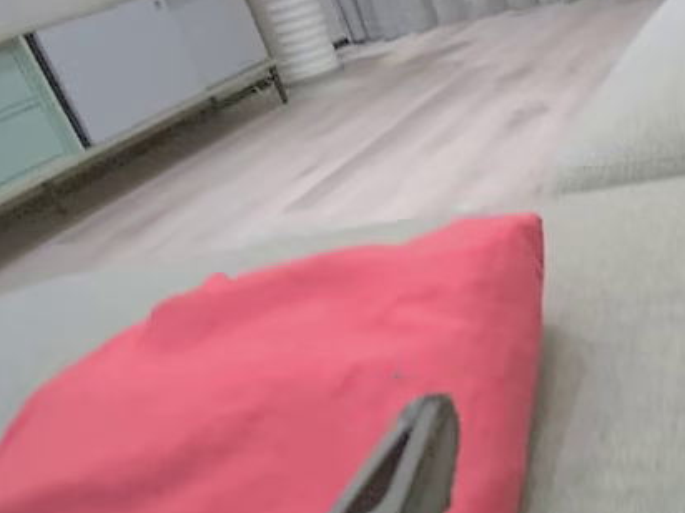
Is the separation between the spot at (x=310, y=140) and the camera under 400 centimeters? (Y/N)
Y
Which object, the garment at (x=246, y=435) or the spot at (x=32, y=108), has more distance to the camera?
The spot at (x=32, y=108)
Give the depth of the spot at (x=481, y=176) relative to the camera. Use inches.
70.9 inches
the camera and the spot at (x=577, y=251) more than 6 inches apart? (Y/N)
Y
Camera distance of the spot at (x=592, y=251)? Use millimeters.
351 millimeters
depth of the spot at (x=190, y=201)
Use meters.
2.426 meters
